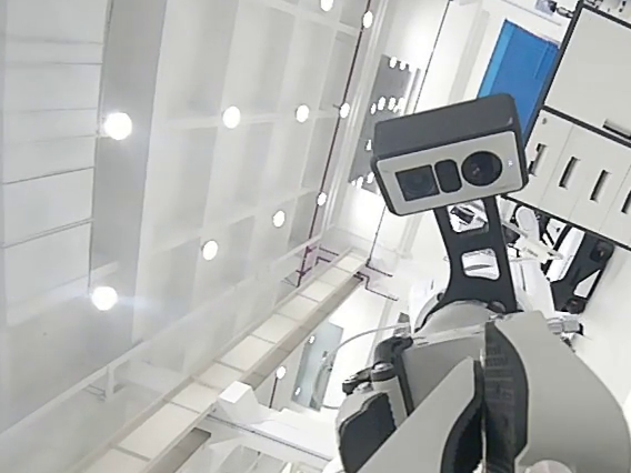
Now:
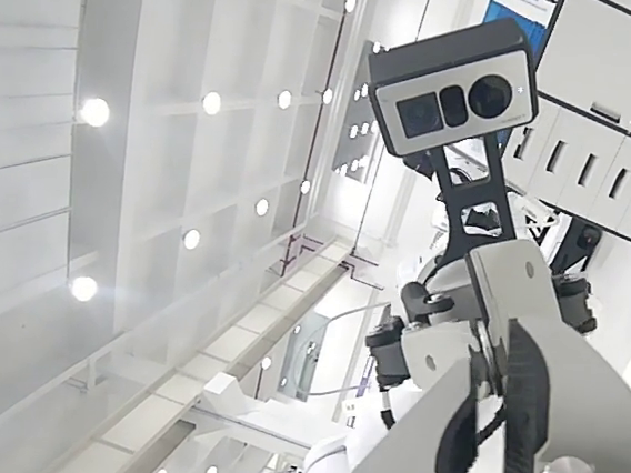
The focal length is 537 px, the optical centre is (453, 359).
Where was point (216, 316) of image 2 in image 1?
[231, 326]
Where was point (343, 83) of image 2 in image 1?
[360, 98]
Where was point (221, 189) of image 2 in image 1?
[239, 200]
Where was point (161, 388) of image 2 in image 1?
[178, 396]
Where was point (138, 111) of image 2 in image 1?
[159, 125]
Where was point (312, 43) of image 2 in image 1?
[330, 58]
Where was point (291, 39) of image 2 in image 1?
[309, 54]
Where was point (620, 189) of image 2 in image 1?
out of view
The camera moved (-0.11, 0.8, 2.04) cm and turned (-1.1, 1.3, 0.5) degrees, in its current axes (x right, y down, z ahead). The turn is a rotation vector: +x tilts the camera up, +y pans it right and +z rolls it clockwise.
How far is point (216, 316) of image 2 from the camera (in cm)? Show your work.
In image 1: (231, 326)
Lens distortion: small
With the camera's turn undone = (231, 326) rotated by (1.1, -1.3, -0.5) degrees = (216, 317)
Shift in y = 317 − 316 = 1 px, too small to triangulate
Estimated depth ≈ 551.0 cm
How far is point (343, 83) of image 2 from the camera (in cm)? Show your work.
In image 1: (360, 98)
Lens distortion: small
With the camera's turn undone = (360, 98) rotated by (1.1, -1.3, -0.5) degrees = (344, 85)
Shift in y = 85 − 83 = 2 px, too small to triangulate
Estimated depth ≈ 578.8 cm
